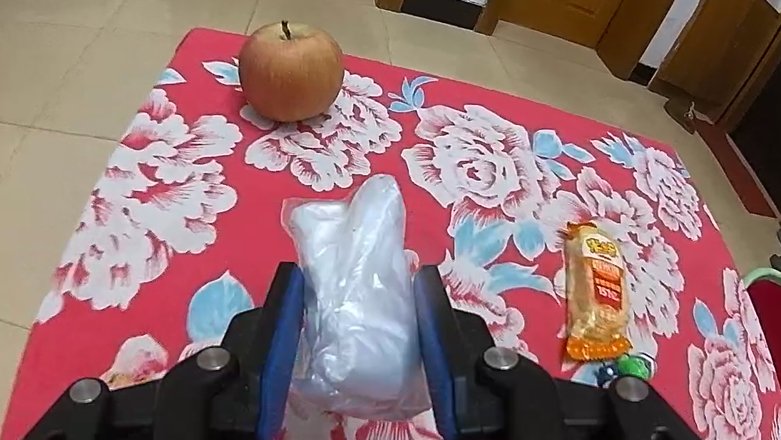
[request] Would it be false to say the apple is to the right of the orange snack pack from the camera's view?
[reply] yes
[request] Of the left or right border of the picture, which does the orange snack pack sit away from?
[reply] left
